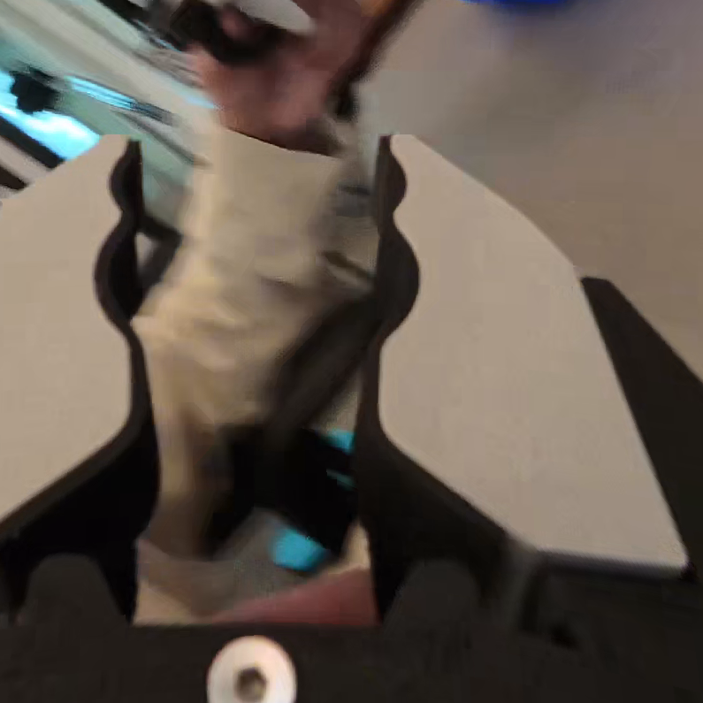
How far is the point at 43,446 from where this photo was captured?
70mm

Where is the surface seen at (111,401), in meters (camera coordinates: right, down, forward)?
(-0.025, 0.005, 0.075)

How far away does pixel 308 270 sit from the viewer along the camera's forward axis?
474 mm

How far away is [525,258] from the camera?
0.323 ft

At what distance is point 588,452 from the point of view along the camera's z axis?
0.077m

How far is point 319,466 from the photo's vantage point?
567 mm

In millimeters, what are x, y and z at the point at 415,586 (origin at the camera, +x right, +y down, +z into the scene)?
(5, 18, 66)

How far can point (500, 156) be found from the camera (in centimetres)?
34.5

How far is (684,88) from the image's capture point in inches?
9.78

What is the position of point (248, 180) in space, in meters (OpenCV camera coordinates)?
(-0.067, -0.111, 0.439)

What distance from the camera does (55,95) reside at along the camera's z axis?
12.001 feet

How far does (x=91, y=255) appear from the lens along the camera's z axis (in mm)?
91
